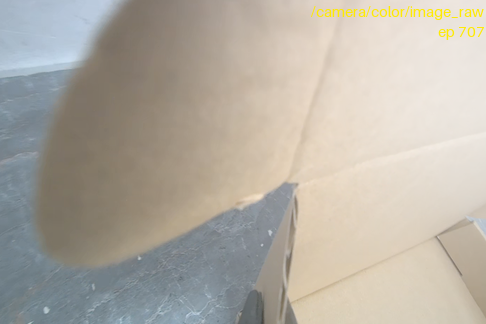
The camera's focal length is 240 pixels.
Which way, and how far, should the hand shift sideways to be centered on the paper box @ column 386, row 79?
Right by 2.5 cm.

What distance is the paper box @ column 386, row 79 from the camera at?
4.8 cm.

